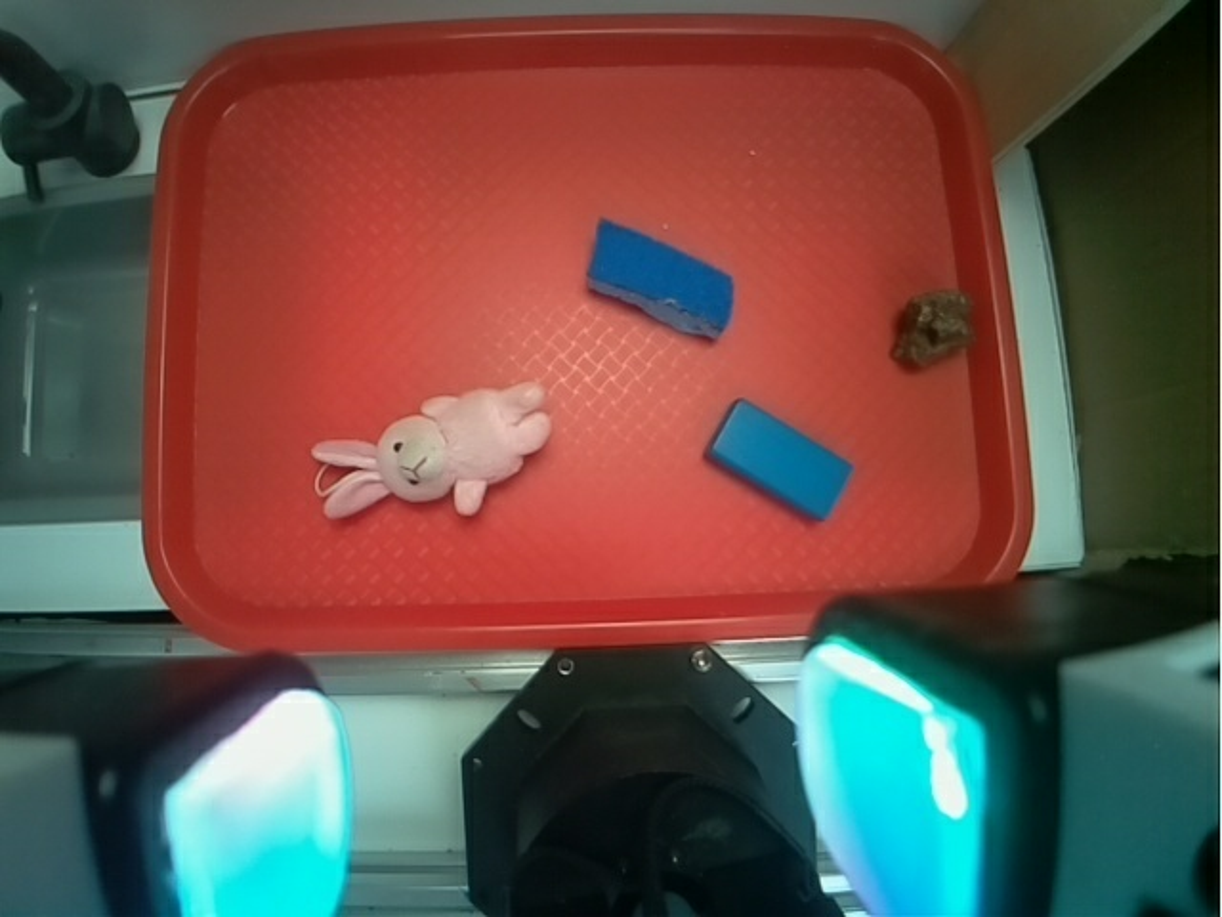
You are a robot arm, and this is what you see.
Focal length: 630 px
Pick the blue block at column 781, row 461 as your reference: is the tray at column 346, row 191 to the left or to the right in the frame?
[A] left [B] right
[A]
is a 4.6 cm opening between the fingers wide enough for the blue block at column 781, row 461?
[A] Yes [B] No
[A]
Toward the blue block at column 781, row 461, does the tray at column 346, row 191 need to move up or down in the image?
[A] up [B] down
[B]
